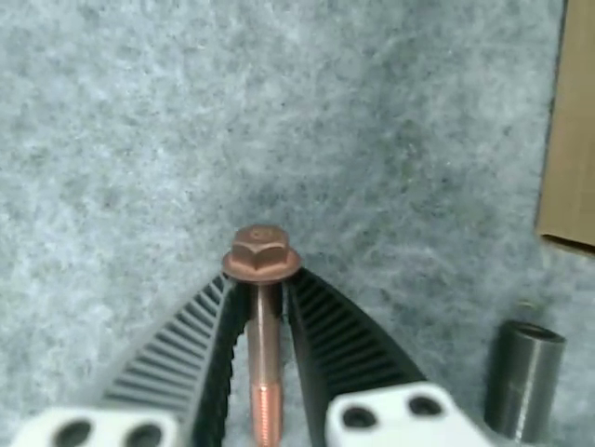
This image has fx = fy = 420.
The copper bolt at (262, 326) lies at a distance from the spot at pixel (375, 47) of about 9 centimeters.
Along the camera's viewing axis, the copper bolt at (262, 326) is 12 centimeters out.
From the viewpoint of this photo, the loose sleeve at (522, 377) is 13 centimeters away.
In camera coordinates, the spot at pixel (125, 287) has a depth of 13 centimeters.
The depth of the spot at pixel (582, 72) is 12 centimeters.
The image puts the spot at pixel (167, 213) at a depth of 13 centimeters.
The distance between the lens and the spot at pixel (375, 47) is 13 centimeters.
